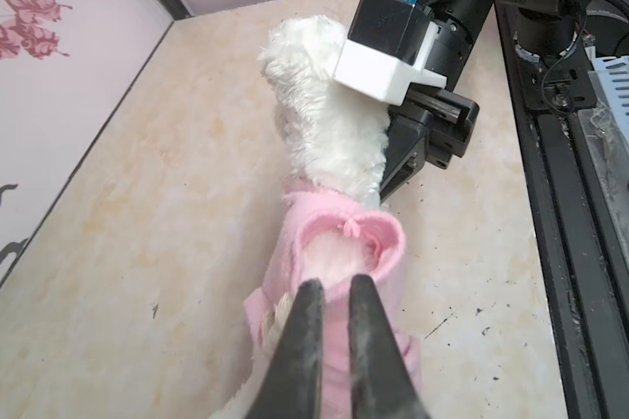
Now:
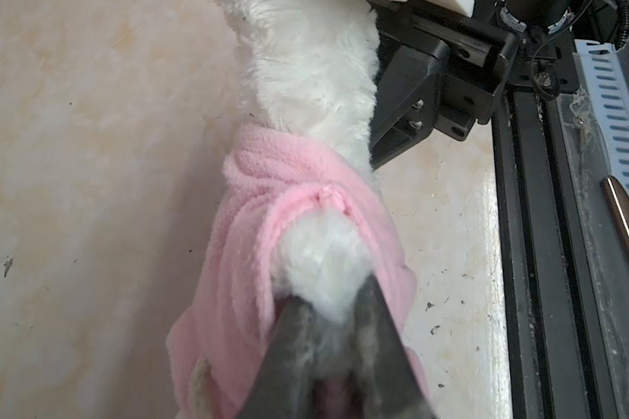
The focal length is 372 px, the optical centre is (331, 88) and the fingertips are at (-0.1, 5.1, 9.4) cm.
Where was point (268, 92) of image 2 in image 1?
[313, 167]
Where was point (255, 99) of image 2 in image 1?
[303, 170]
